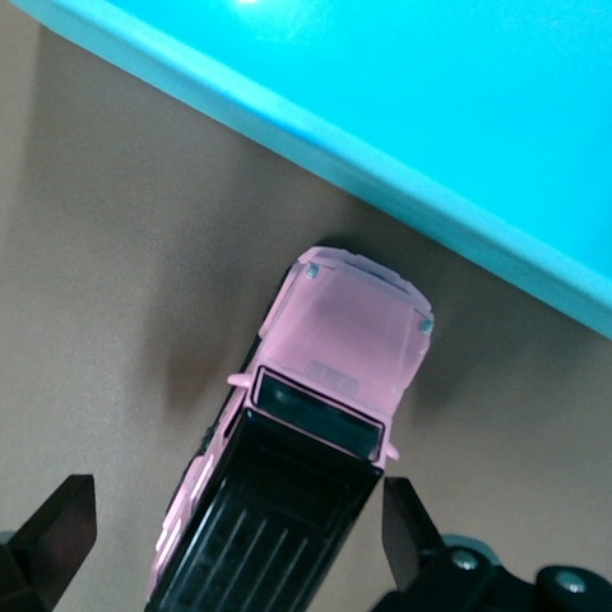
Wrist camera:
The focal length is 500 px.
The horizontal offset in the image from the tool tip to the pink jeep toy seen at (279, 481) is 0.012 m to the right.
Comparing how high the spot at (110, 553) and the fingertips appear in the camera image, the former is lower.
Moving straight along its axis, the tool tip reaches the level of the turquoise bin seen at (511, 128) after 0.010 m.
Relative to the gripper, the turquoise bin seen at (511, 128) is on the right.
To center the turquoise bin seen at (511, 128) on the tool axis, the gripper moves 0.089 m to the right and 0.118 m up.
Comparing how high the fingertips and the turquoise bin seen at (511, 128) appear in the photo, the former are lower.
